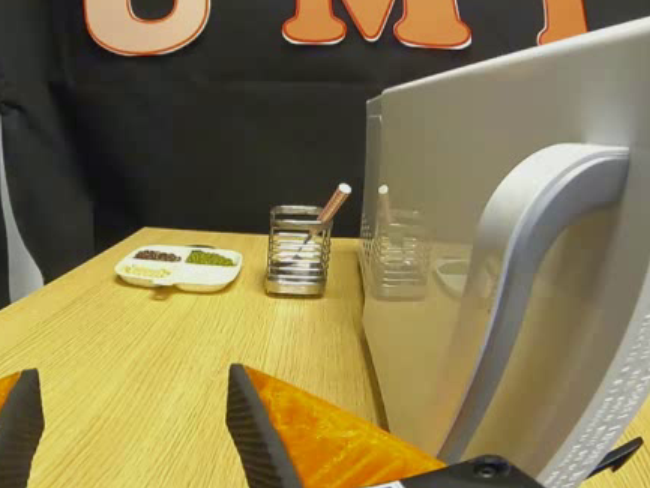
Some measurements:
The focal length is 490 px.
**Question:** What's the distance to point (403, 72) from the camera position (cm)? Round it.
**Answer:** 86 cm

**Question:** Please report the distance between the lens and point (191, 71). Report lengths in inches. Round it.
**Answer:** 33 in

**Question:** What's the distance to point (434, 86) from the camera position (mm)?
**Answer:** 295 mm

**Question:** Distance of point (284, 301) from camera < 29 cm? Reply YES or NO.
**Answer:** NO

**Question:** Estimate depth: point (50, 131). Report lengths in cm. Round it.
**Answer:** 87 cm

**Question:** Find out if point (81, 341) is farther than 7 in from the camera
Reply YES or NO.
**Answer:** YES

